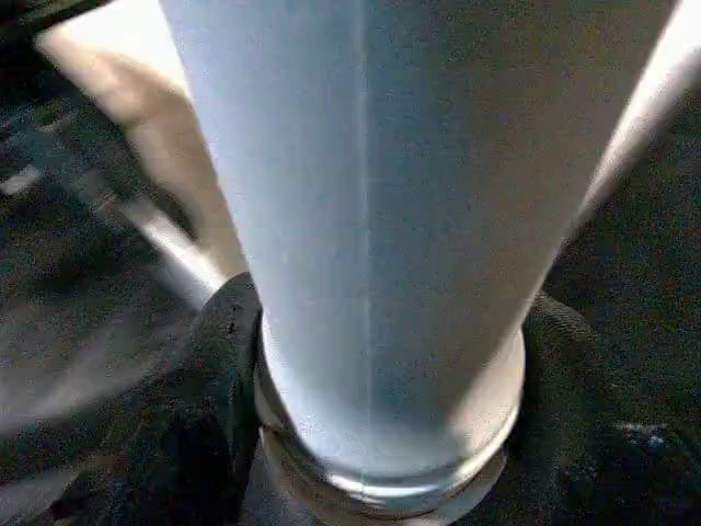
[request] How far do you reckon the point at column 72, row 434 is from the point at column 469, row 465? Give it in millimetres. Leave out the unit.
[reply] 140
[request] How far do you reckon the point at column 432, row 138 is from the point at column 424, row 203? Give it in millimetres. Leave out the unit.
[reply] 7
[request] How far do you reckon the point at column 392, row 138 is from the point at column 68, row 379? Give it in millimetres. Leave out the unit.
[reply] 174
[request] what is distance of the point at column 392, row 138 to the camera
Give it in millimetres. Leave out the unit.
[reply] 40
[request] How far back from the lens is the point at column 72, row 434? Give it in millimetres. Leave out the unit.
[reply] 149
